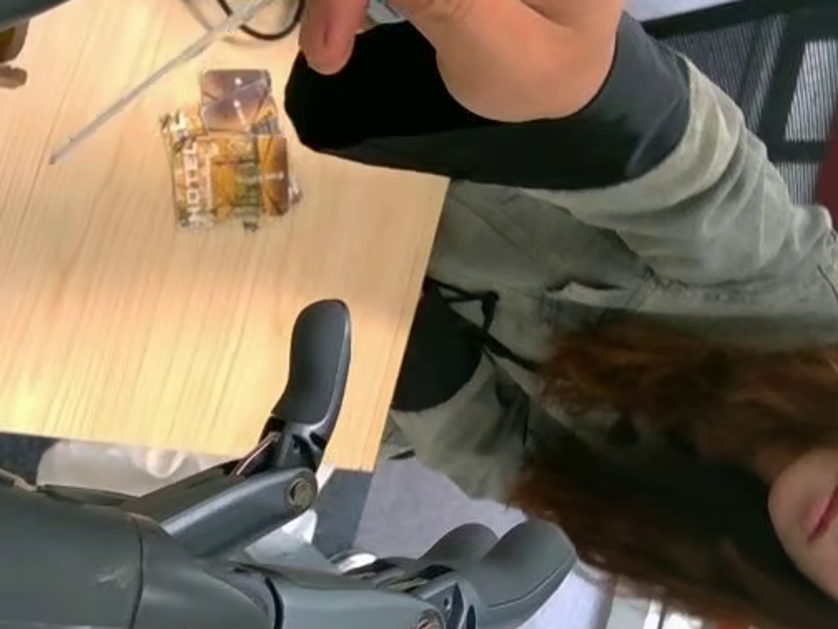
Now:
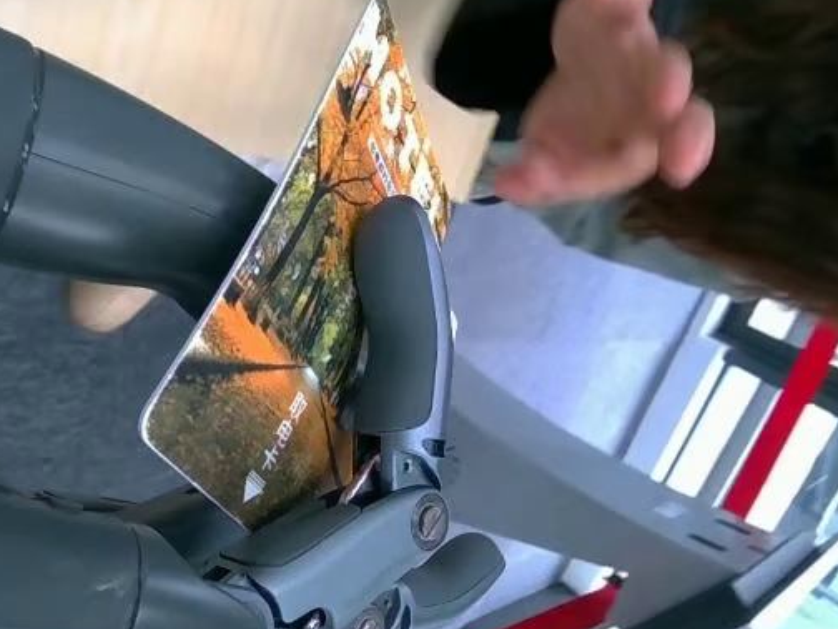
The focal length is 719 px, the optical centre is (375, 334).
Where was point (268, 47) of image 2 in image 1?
[172, 353]
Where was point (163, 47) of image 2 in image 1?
[73, 363]
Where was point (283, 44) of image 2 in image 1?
[186, 349]
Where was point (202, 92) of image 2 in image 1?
[109, 399]
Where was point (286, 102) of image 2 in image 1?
[191, 399]
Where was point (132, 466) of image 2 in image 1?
out of view
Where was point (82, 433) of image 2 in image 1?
out of view
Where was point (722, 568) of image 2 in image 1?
out of view
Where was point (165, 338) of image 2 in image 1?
out of view
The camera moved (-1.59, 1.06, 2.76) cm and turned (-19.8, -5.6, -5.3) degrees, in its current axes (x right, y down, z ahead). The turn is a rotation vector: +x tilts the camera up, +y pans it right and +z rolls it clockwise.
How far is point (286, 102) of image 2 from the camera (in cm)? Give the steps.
In image 1: (191, 399)
Lens distortion: small
Without the rotation = (191, 399) rotated by (19.8, 5.6, 5.3) degrees = (267, 133)
Shift in y = 133 - 102 = 31 px
Pixels from centre = 133 - 334 = -201 px
Depth = (focal length × move down - pixels from centre × move ahead) / shift = (719 × 1.06 - (-201) × 2.76) / 31 = (762.14 - (-554.76)) / 31 = 1316.9 / 31 = 42.5 cm
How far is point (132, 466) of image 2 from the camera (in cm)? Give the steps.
In image 1: out of view, so can't triangulate
Estimated depth ≈ 145.9 cm
